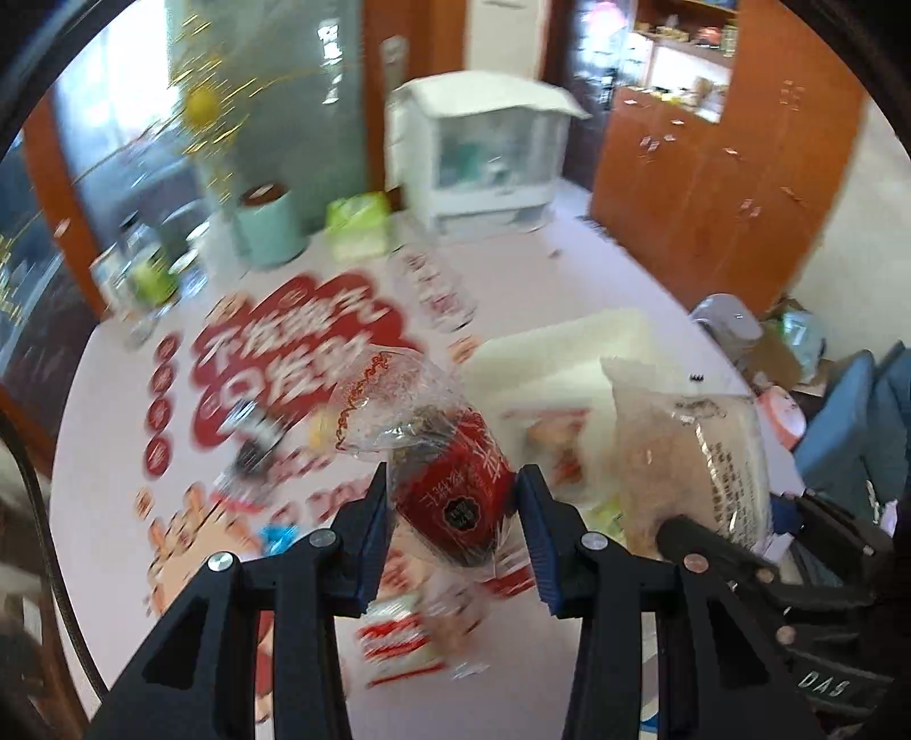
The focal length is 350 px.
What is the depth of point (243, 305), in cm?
48.3
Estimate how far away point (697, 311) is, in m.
1.152
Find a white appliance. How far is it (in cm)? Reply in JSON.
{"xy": [482, 142], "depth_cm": 45.7}
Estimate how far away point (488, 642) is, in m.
0.250
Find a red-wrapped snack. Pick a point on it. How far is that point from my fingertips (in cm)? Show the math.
Where the fingertips would meet: pixel (452, 477), depth ≈ 13.1 cm
Red-wrapped snack: pixel (393, 404), depth ≈ 10.3 cm
Ahead = object depth - fingertip depth = 10.3 - 13.1 = -2.8 cm
Right of the fingertips ≈ -1.7 cm
Down from the fingertips ≈ -2.9 cm
Straight-line distance = sqrt(ahead^2 + right^2 + down^2) = sqrt((-2.8)^2 + (-1.7)^2 + (-2.9)^2) = 4.4 cm
